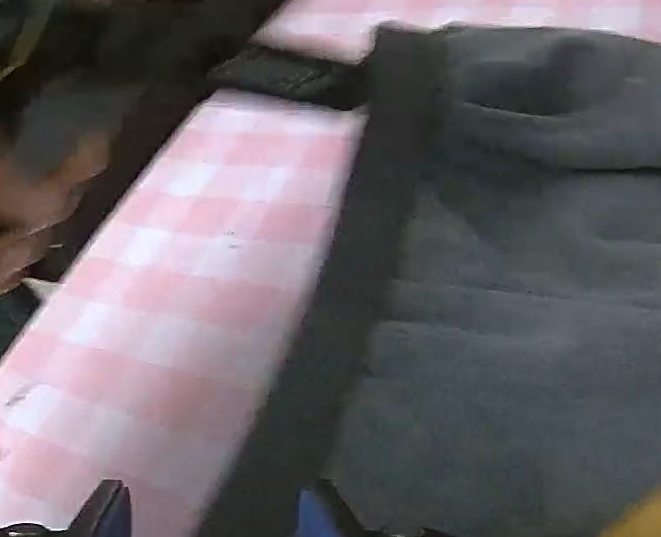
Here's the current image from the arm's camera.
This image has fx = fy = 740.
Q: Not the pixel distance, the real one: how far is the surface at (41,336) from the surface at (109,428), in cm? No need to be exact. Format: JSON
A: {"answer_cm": 9}
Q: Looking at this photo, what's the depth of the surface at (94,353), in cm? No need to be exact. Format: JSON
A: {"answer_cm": 35}
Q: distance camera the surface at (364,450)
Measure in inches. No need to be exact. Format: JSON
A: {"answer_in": 10}
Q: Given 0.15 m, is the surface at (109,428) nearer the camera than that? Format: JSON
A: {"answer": false}
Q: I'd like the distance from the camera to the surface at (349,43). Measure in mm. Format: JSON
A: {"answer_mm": 469}
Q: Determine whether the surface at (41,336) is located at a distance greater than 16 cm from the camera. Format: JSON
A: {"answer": true}
